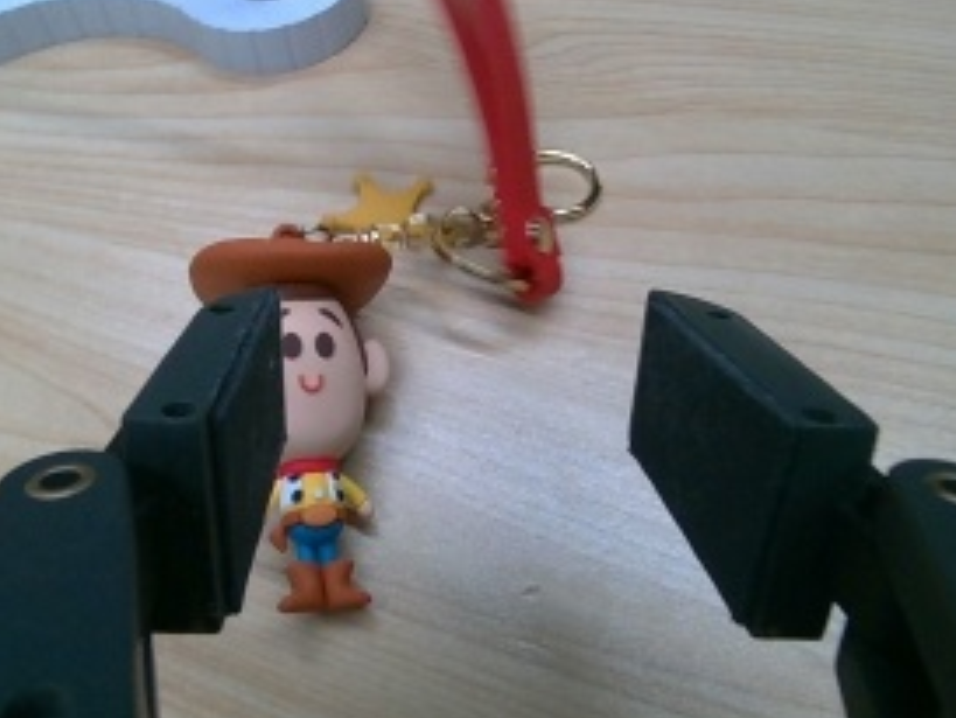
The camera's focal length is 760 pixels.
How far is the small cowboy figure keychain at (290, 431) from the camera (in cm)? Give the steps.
Real size ≈ 6.9 cm
Endpoints: (290, 232), (290, 611)
Size in the image = 611 − 232 = 379 px
Depth = focal length × real size / size in the image = 760 × 6.9 / 379 = 13.8 cm
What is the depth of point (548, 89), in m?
0.213
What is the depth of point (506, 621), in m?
0.133
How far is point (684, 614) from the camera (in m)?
0.131
